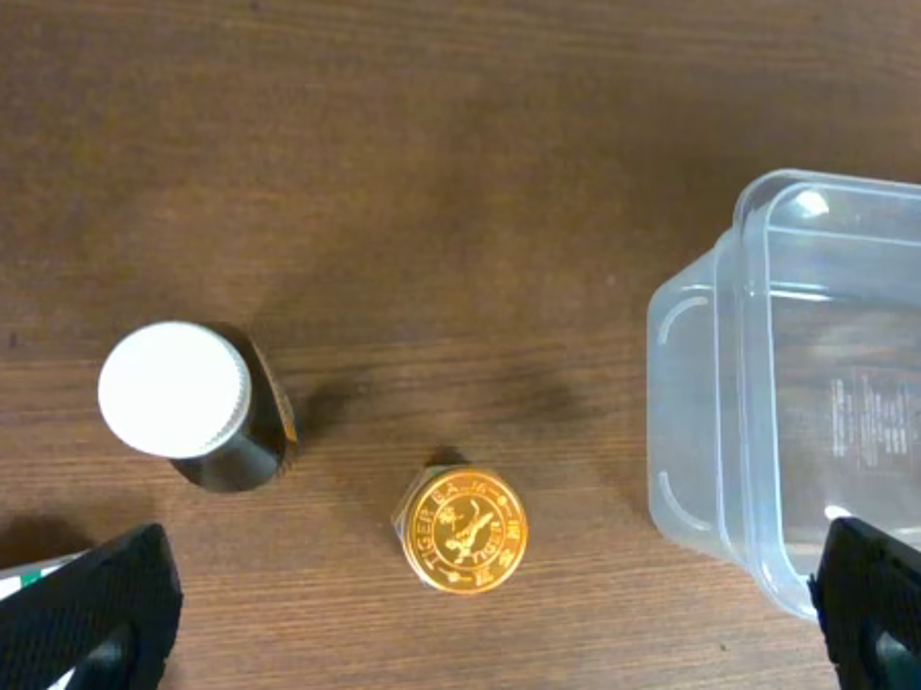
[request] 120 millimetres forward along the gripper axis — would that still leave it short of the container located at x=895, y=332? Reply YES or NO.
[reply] YES
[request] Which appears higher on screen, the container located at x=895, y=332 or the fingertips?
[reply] the container located at x=895, y=332
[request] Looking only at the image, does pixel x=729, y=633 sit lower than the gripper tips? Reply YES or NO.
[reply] YES
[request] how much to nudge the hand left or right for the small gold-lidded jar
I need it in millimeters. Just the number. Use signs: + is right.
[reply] -14
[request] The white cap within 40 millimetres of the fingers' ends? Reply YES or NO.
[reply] NO
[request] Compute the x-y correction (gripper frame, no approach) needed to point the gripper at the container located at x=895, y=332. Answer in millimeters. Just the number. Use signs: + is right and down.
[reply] 190, 73
